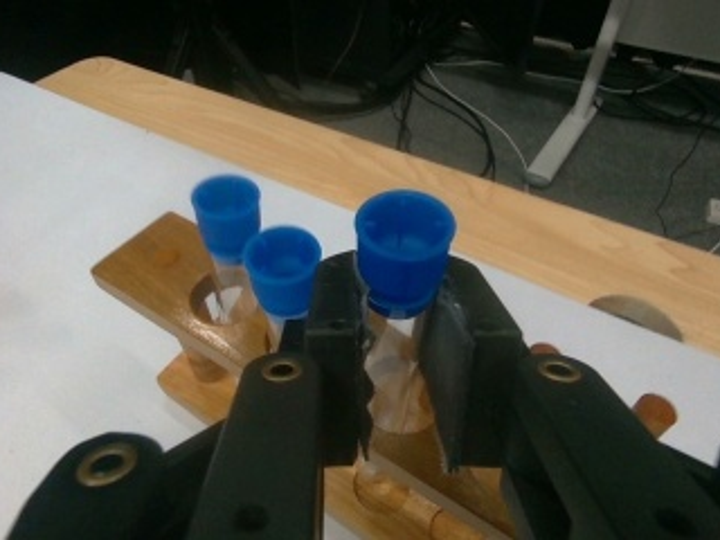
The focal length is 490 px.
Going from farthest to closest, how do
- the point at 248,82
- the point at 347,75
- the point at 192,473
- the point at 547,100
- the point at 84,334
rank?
the point at 547,100, the point at 347,75, the point at 248,82, the point at 84,334, the point at 192,473

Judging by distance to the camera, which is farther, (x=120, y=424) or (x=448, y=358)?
(x=120, y=424)

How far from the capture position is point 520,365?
0.071 m

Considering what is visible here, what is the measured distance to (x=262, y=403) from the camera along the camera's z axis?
0.195ft

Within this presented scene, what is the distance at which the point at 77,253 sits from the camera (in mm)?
280

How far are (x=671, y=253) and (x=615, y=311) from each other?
0.070 meters

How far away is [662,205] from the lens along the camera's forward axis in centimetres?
126.6

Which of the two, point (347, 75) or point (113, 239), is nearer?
point (113, 239)

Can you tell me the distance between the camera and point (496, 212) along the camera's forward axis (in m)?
0.332

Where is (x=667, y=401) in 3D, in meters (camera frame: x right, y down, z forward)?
(0.077, 0.033, 0.124)

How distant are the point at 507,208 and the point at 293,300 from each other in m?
0.274

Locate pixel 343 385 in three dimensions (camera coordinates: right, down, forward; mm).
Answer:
(-3, 17, 72)

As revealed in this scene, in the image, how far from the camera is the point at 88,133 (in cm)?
36.6

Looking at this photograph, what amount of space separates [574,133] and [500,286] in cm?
135.6

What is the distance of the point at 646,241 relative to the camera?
1.025 feet

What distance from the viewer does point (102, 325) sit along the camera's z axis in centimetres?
24.5

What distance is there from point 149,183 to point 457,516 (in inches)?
11.59

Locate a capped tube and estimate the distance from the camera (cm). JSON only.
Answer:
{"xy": [399, 304], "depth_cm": 7.4}
